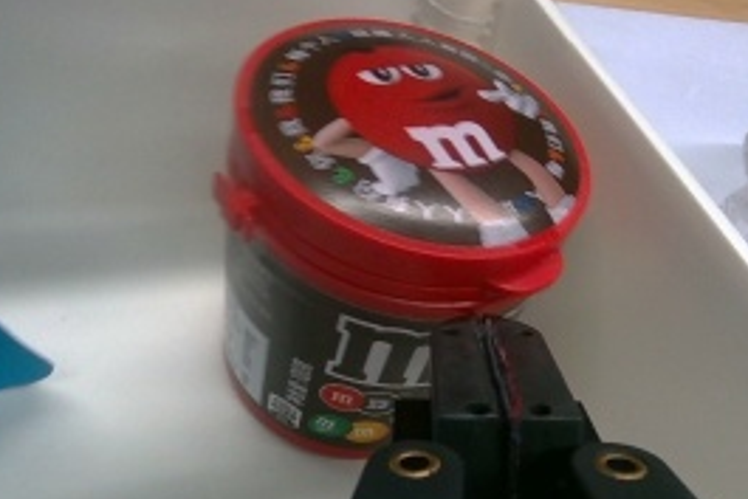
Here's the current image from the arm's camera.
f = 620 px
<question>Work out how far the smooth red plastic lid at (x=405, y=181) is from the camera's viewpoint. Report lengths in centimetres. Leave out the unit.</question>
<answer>10</answer>
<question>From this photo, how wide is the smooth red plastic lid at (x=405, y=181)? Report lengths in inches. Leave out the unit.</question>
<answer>2</answer>
